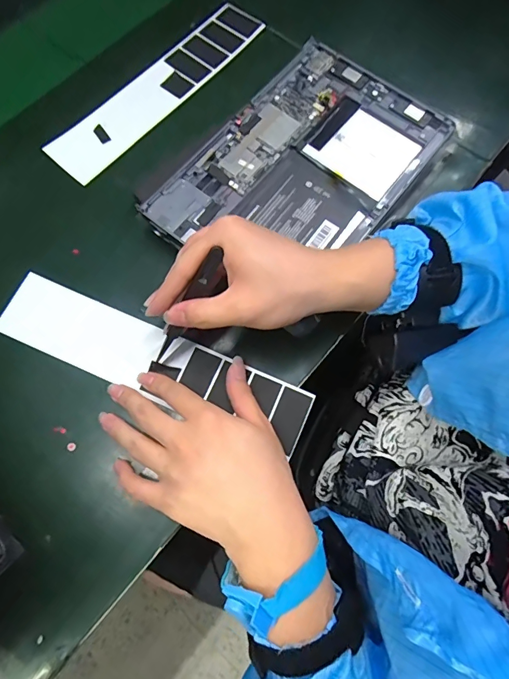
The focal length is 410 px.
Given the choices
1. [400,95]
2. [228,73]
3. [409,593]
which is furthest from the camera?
[228,73]

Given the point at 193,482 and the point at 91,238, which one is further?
the point at 91,238

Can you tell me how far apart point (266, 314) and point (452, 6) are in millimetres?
550

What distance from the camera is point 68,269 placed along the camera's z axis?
363mm

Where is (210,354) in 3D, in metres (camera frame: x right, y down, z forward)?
(-0.037, 0.012, 0.343)

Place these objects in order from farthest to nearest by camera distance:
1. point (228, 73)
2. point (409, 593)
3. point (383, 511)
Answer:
point (228, 73) > point (383, 511) > point (409, 593)

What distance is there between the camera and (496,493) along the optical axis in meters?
0.217

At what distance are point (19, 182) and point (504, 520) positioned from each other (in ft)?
1.503

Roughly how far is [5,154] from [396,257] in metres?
0.367

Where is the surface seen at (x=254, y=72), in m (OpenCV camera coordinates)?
(0.000, -0.276, 0.427)

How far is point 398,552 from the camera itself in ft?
0.833

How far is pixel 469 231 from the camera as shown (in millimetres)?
298

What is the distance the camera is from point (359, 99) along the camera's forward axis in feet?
1.296

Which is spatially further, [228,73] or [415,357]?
[228,73]

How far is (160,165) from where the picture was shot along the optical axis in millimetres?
400

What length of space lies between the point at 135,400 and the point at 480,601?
0.781 feet

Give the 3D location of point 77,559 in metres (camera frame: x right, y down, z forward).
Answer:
(-0.201, 0.249, 0.469)

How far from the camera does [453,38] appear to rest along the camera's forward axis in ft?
1.886

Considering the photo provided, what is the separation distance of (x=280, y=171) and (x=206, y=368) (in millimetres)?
187

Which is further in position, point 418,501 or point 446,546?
point 418,501

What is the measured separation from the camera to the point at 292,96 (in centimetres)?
39.1

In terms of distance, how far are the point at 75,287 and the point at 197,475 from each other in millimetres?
201

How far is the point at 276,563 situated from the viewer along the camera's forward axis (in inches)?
10.02
